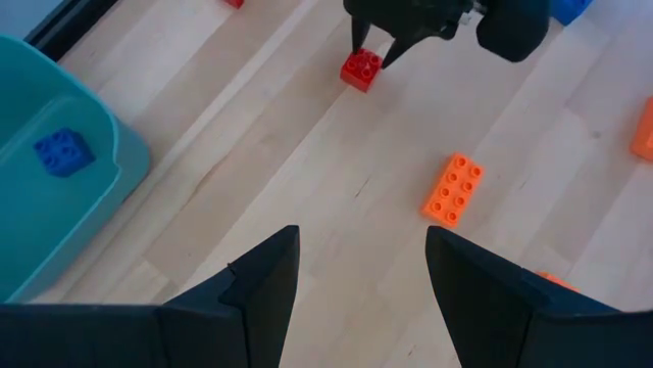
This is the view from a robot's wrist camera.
what's the real distance point 87,187 to point 355,331
Measure in cm.
approximately 28.4 centimetres
Guess how far point 293,208 is from the lens. Measure in cm.
approximately 31.4 centimetres
From point 181,130, how far is point 293,208, in cm?
approximately 13.3 centimetres
Estimate, in the real 3D scene, the distance from point 396,303 to point 22,274. Measure in cm.
approximately 33.8 centimetres
For this image, determine the depth of point 85,169. Measure in cm.
approximately 30.9 centimetres
Compute the depth of point 355,331 in camera coordinates. Measure in cm.
approximately 30.1 centimetres
At what distance from the camera does point 181,130 appear, in cm?
approximately 32.0 centimetres
Could you estimate how far point 396,303 is from the camera, in cm?
approximately 30.7 centimetres
